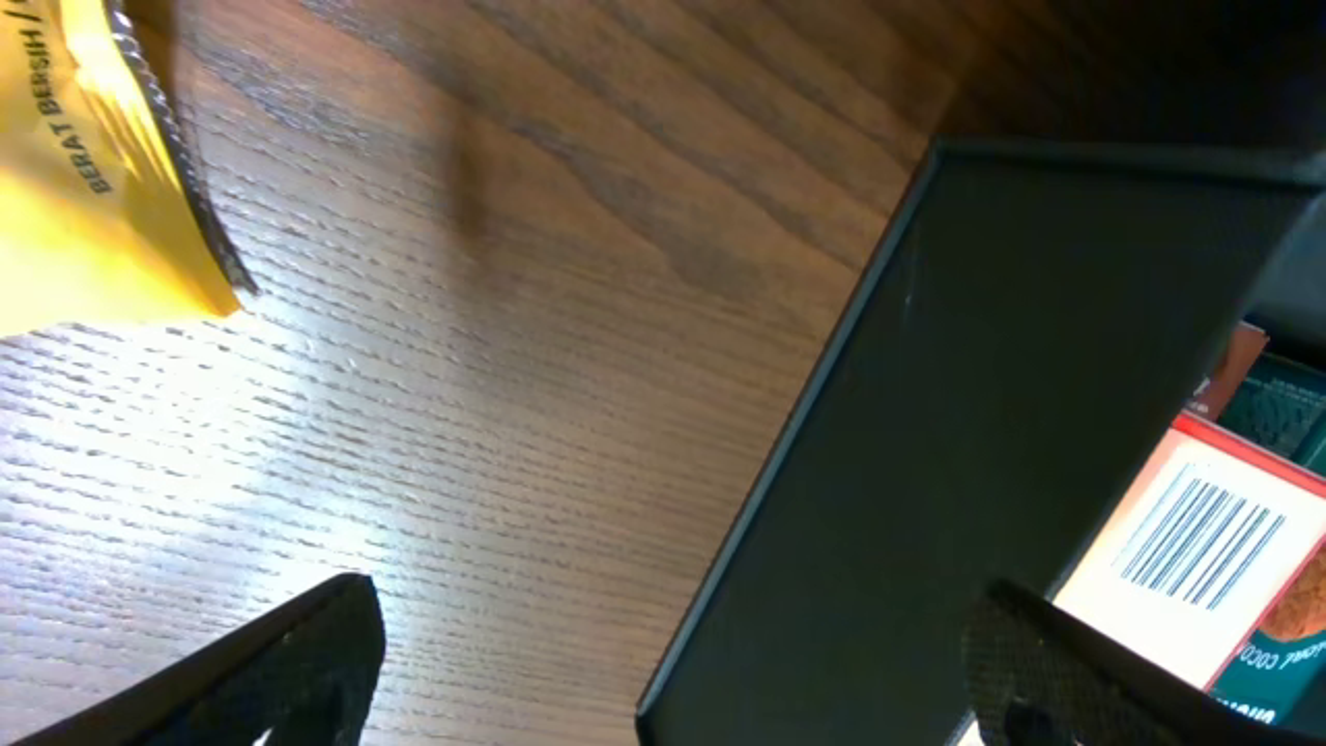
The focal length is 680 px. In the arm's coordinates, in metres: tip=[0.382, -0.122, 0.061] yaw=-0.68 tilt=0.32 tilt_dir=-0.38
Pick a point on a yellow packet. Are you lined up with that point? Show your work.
Yellow packet: at (117, 255)
Going straight down, the gripper lands at: (573, 410)
Gap right in the picture ≈ -0.076 m
Gap up in the picture ≈ 0.044 m
Picture right, in the arm's axes = (cos(yaw), sin(yaw)) = (cos(-0.68), sin(-0.68)) = (0.778, -0.629)
Picture up, in the arm's axes = (-sin(yaw), cos(yaw)) = (0.629, 0.778)
Move = gap right × picture right + gap up × picture up = -0.076 × (0.778, -0.629) + 0.044 × (0.629, 0.778) = (-0.031, 0.082) m
Goal = tip + move = (0.382, -0.122) + (-0.031, 0.082) = (0.351, -0.040) m
Distance to move = √((-0.031)² + 0.082²) = 0.088 m
Lined up (within 0.02 m)? 0.088 ≥ 0.02, so no
